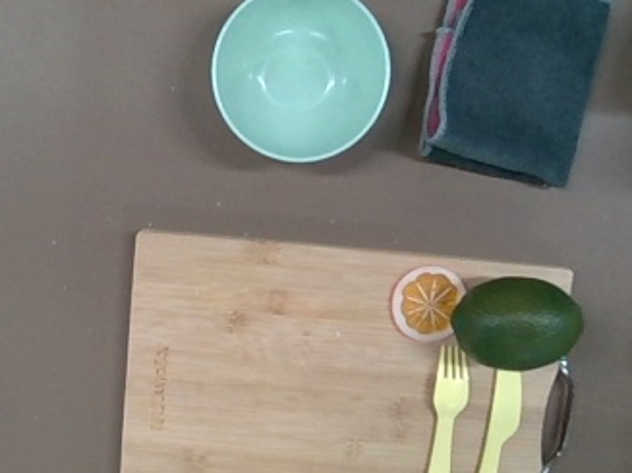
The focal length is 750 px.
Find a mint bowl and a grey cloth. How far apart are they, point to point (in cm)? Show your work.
Mint bowl: pixel (302, 55), depth ≈ 53.9 cm
Grey cloth: pixel (513, 85), depth ≈ 53.2 cm
Gap across the image ≈ 15.2 cm
Depth gap = 53.9 − 53.2 = 0.7 cm
Total distance = √(gap across the image² + depth gap²) = √(15.2² + 0.7²) = 15.2 cm
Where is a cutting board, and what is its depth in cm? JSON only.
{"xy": [281, 394], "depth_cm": 57.7}
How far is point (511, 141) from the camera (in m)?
0.54
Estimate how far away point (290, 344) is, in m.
0.57
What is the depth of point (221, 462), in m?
0.59
